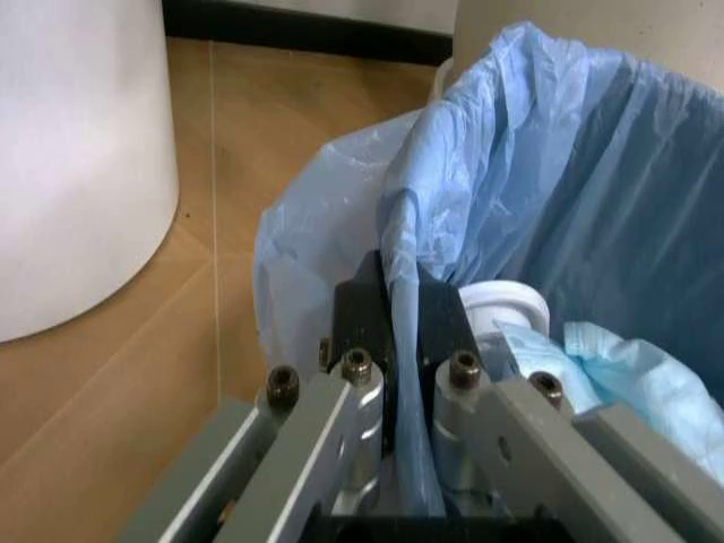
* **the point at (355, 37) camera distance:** 82.5 cm
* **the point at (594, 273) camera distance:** 20.9 cm
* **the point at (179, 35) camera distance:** 72.1 cm
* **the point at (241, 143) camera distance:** 61.4 cm
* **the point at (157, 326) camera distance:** 42.3 cm
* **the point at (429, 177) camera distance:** 12.1 cm
